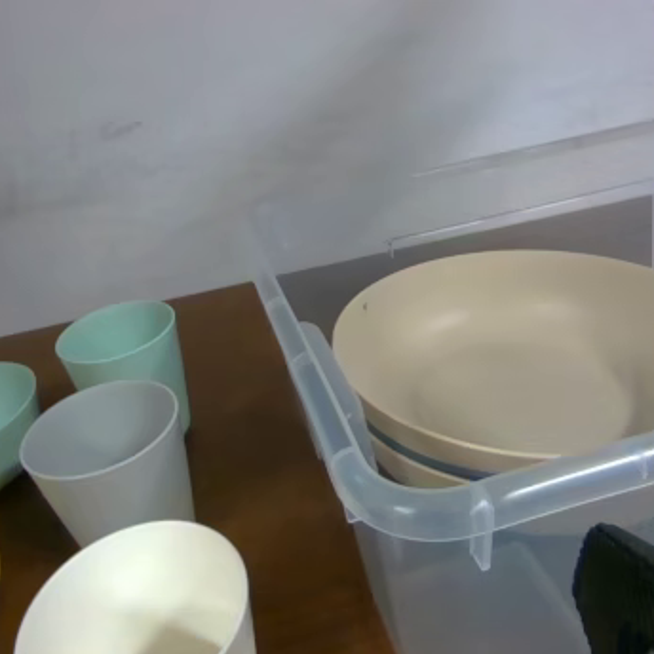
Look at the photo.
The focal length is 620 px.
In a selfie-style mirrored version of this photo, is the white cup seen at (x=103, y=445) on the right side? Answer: yes
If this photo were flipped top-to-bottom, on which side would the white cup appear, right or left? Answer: left
